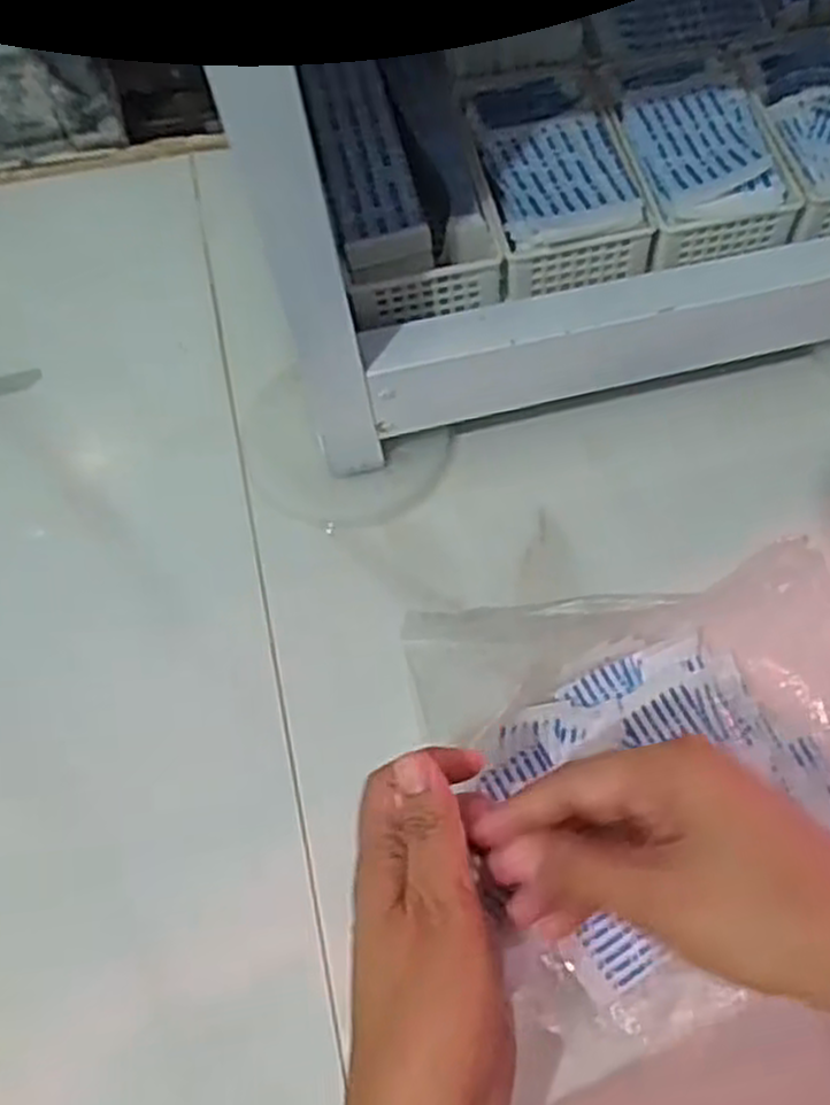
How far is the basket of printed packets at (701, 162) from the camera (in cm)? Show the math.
Endpoints: (681, 56), (734, 256)
Physical size ~ 10.7 cm
Size in the image = sqrt((734 - 681)**2 + (256 - 56)**2) = 207 px
Focal length ~ 920 px
Distance = focal length * physical size / size in the image = 920 * 10.7 / 207 = 47.6 cm
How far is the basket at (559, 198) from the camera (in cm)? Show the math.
Endpoints: (537, 70), (588, 286)
Physical size ~ 11.3 cm
Size in the image = sqrt((588 - 537)**2 + (286 - 70)**2) = 222 px
Distance = focal length * physical size / size in the image = 920 * 11.3 / 222 = 46.8 cm
